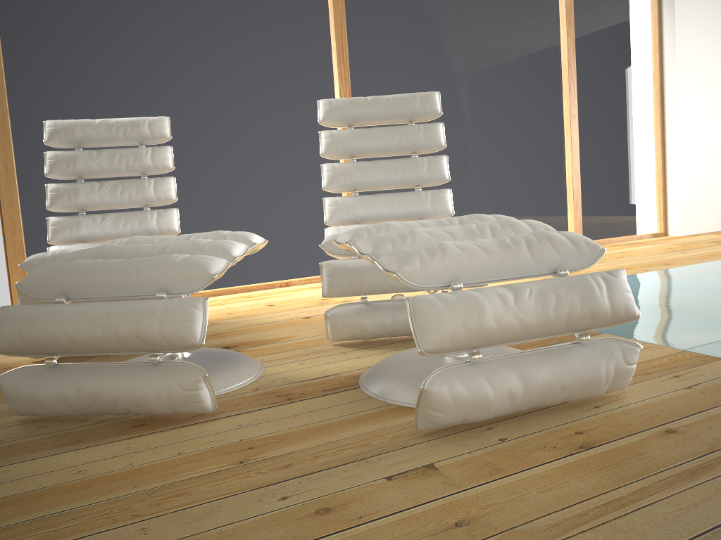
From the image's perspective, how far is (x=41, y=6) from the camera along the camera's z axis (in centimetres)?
314

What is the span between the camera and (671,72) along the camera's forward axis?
5003mm

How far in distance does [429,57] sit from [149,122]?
6.51 feet

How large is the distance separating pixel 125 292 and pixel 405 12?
10.1 ft

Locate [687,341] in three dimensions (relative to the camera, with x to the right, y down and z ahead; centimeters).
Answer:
(100, 28, 191)

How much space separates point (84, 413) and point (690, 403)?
56.4 inches

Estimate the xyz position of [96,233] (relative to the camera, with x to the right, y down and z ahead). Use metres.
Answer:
(-1.18, -0.08, 2.79)

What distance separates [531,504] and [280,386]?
0.89 m

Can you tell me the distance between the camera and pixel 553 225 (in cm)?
468

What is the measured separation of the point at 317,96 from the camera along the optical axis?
381cm

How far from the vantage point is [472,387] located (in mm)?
1291

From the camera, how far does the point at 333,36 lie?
12.6 feet

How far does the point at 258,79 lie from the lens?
12.0 feet

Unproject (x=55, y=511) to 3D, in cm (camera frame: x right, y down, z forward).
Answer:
(-54, 46, 110)

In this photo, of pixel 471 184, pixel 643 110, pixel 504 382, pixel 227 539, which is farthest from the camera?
pixel 643 110

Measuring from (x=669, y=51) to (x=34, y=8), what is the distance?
4526 mm

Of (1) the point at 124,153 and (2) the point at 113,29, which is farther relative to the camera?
(2) the point at 113,29

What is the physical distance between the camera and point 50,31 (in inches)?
124

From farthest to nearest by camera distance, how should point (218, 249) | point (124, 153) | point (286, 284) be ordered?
point (286, 284) > point (124, 153) > point (218, 249)

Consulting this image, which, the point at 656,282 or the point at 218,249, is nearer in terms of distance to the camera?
the point at 218,249

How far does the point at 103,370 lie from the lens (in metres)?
1.53

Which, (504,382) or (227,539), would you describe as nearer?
(227,539)

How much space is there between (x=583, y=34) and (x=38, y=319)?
4.42m
